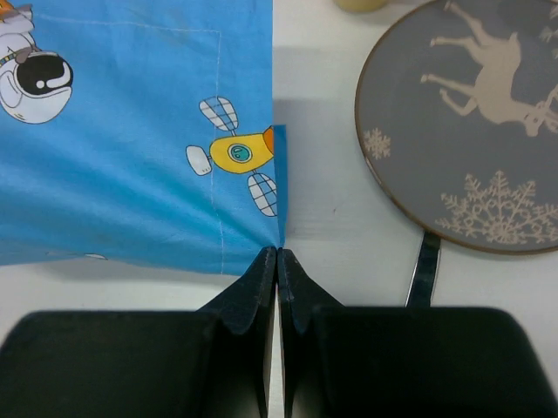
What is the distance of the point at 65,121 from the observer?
203 millimetres

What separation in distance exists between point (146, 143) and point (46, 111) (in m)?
0.06

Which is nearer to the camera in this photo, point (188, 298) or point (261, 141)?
point (261, 141)

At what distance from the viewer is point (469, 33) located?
27.6 cm

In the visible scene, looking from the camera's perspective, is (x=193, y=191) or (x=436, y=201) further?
(x=436, y=201)

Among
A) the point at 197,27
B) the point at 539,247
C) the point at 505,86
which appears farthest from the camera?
the point at 505,86

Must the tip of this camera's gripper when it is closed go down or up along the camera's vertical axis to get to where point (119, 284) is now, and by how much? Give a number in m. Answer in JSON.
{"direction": "down", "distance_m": 0.040}

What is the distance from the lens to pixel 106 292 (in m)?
0.27

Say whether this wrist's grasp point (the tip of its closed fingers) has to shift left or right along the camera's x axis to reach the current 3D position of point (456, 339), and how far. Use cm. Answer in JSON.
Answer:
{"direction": "right", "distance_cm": 1.7}

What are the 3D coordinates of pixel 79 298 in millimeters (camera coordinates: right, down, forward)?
(-155, 72, 270)

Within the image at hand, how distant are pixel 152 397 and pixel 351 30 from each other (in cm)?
32.6

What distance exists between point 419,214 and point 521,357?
23.0 cm

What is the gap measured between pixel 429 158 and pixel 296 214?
0.362ft

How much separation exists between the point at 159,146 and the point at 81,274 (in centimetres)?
14.2

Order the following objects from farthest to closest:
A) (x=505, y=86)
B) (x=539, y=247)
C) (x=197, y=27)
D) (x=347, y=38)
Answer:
(x=347, y=38)
(x=505, y=86)
(x=539, y=247)
(x=197, y=27)

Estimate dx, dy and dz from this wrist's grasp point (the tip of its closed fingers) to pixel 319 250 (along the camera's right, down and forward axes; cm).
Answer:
(3.3, 1.2, 11.5)

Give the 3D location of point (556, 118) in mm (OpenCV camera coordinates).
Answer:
(214, -68, 259)

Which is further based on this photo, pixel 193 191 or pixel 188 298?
pixel 188 298

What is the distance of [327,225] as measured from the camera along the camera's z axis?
0.876 ft

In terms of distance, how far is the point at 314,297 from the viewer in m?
0.09

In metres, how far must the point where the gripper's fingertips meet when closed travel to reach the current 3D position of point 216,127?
0.09

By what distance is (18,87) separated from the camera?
200 millimetres

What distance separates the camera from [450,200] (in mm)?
251

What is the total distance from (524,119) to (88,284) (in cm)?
36.5

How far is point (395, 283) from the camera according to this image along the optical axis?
25.4 centimetres

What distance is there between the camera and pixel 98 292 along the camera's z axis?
10.61 inches

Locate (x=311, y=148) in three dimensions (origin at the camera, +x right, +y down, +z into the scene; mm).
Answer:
(29, -48, 280)
